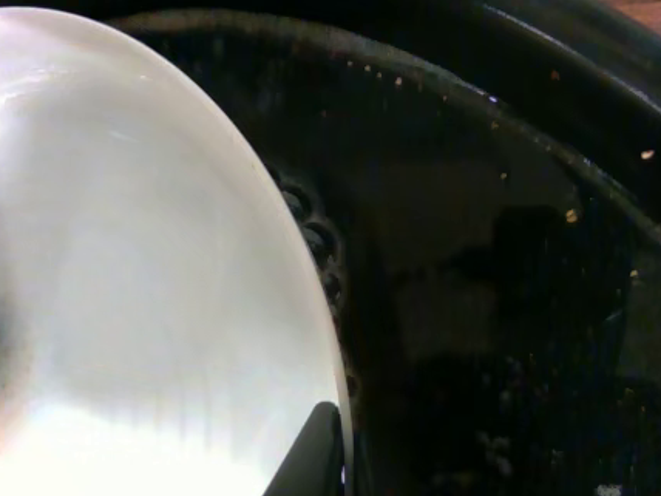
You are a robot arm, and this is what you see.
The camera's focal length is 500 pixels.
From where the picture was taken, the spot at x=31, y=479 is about 0.14m away.
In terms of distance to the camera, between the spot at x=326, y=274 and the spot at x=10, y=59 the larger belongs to the spot at x=10, y=59.
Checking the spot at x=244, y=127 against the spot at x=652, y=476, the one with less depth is the spot at x=652, y=476.
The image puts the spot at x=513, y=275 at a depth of 0.09m.
